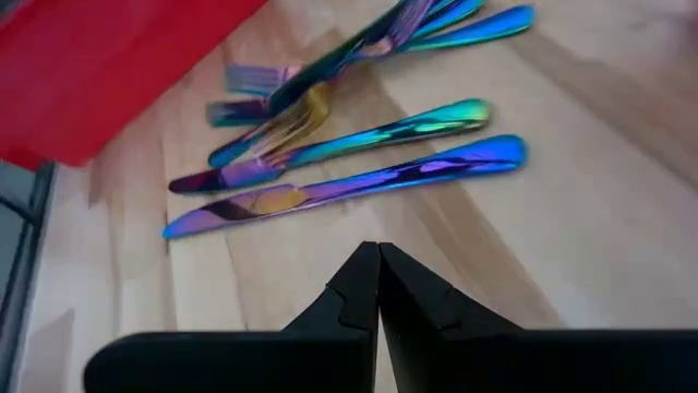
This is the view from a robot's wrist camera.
Of the two, the spot at pixel (x=348, y=124) and the spot at pixel (x=400, y=342), the farther is the spot at pixel (x=348, y=124).
The spot at pixel (x=493, y=127) lies at a distance from the spot at pixel (x=400, y=342) of about 13.8 cm.
The z-distance from the camera to the spot at pixel (x=28, y=107) is 29.8 cm.
